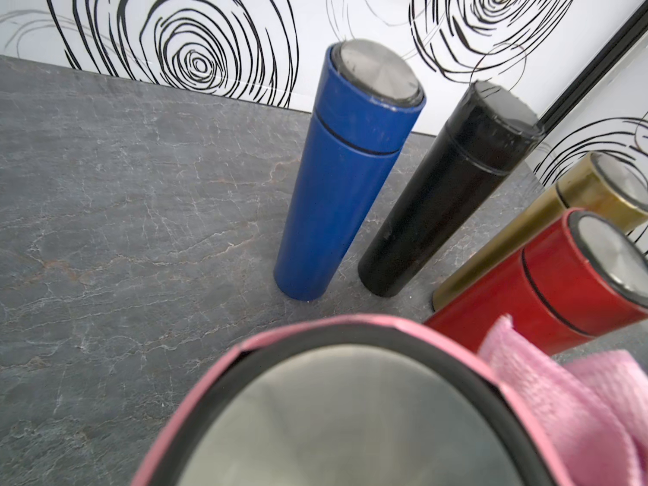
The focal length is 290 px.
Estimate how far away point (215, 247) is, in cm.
32.1
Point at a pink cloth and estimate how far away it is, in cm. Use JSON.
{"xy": [595, 402], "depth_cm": 10.3}
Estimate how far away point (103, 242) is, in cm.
28.3
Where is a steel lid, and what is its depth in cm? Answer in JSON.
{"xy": [367, 63], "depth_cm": 16.4}
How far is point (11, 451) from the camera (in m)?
0.194
